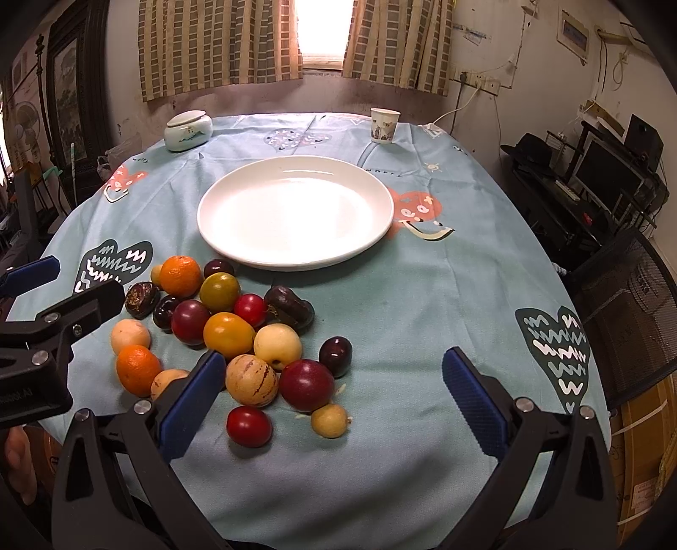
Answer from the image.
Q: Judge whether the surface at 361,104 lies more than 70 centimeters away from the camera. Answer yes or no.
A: yes
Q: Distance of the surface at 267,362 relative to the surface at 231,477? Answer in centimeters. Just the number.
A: 9.9
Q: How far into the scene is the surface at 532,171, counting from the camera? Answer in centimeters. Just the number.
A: 84.0
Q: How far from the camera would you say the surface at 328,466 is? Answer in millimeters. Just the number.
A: 150
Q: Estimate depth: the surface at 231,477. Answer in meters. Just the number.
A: 0.136
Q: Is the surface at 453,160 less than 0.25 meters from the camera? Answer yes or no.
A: no
